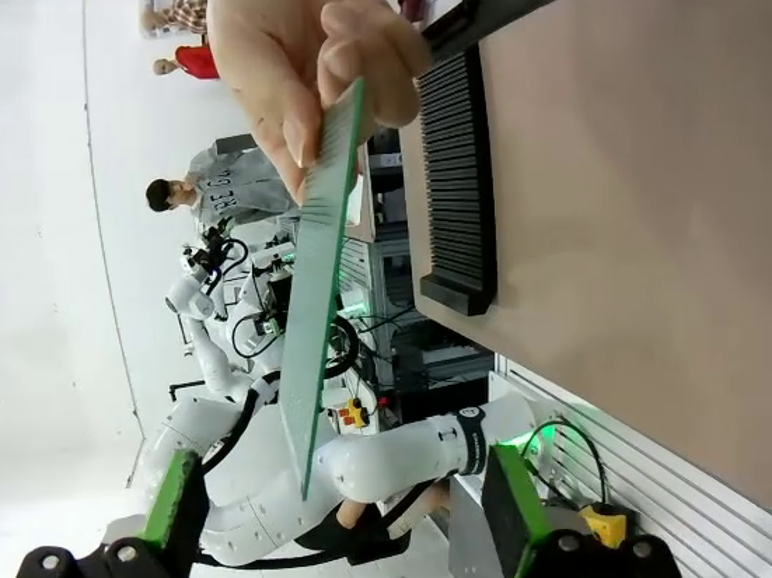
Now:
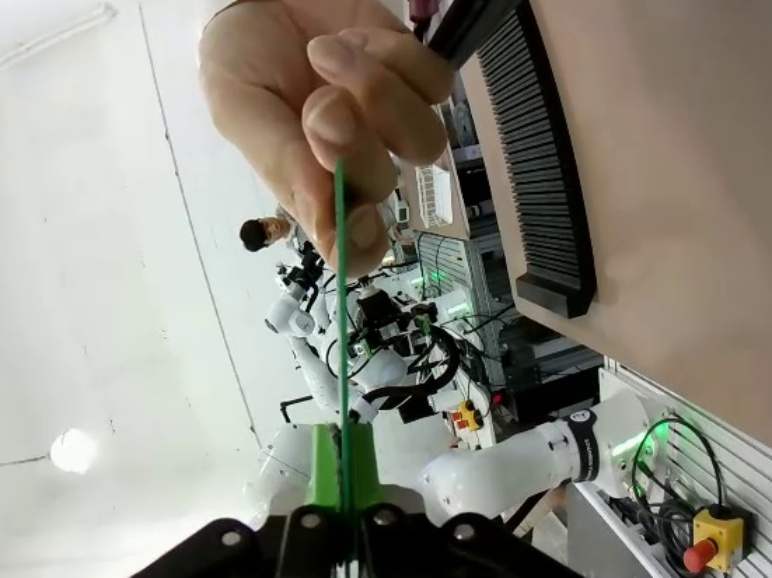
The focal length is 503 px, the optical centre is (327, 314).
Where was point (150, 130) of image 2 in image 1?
[70, 98]
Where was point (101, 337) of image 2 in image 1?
out of view
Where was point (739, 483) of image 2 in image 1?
[622, 483]
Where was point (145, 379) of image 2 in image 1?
[32, 352]
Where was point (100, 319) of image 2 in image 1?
out of view
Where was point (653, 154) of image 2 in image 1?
[567, 175]
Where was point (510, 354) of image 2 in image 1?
[399, 359]
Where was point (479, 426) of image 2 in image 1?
[365, 423]
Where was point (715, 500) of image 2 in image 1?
[598, 499]
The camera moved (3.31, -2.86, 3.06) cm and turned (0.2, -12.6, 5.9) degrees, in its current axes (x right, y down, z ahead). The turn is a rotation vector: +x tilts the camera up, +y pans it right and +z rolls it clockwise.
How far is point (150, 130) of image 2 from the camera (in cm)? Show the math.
Match in image 1: (70, 98)
Lens distortion: too large to triangulate
Estimated depth ~ 444.9 cm
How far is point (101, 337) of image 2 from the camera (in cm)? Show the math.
Match in image 1: out of view, so can't triangulate
Estimated depth ~ 488.5 cm
